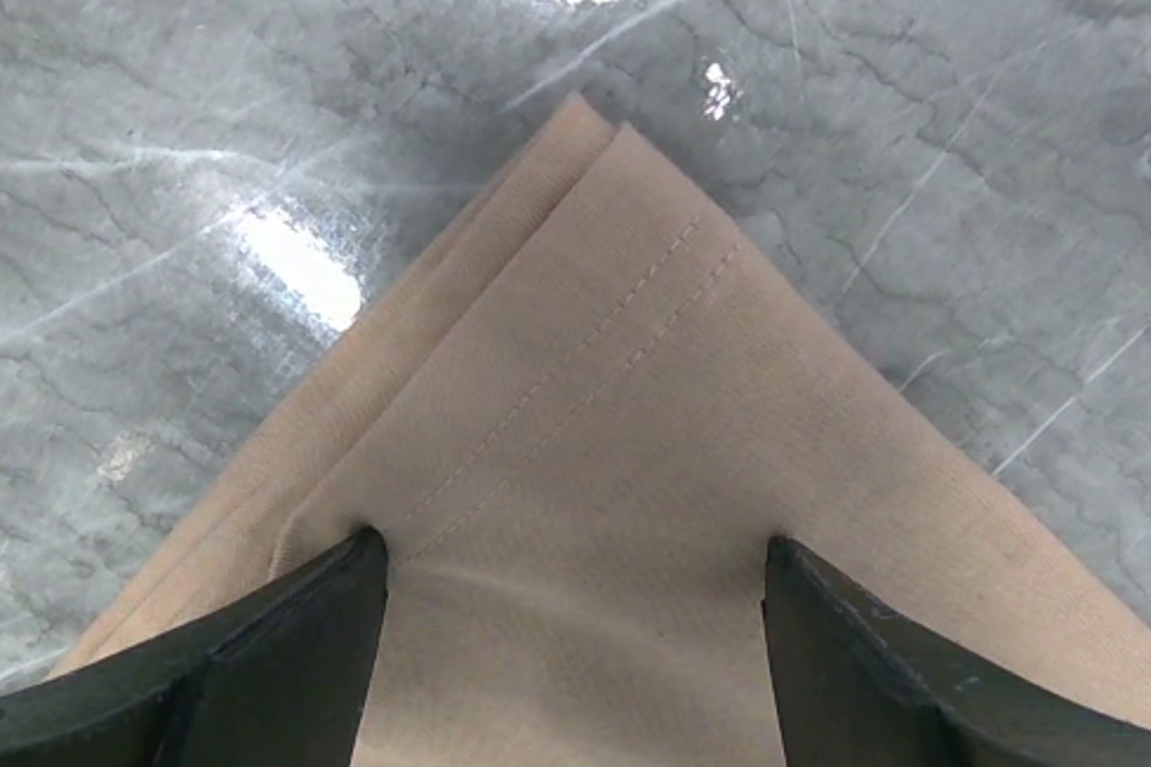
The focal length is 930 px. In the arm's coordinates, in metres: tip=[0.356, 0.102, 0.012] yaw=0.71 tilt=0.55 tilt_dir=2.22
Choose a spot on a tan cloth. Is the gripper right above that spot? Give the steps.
Tan cloth: at (584, 410)
Going straight down, the gripper lands at: (567, 539)
Gap right in the image ~ 0.003 m
Gap up in the image ~ 0.023 m
Image right, in the arm's axes = (cos(yaw), sin(yaw)) = (cos(0.71), sin(0.71)) = (0.758, 0.652)
Image up, in the arm's axes = (-sin(yaw), cos(yaw)) = (-0.652, 0.758)
Move = gap right * image right + gap up * image up = 0.003 * (0.758, 0.652) + 0.023 * (-0.652, 0.758) = (-0.013, 0.019) m
New position = tip + move = (0.356, 0.102) + (-0.013, 0.019) = (0.343, 0.121) m
Distance to move = sqrt((-0.013)**2 + 0.019**2) = 0.023 m
Lined up (within 0.02 m)? 0.023 >= 0.02, so no
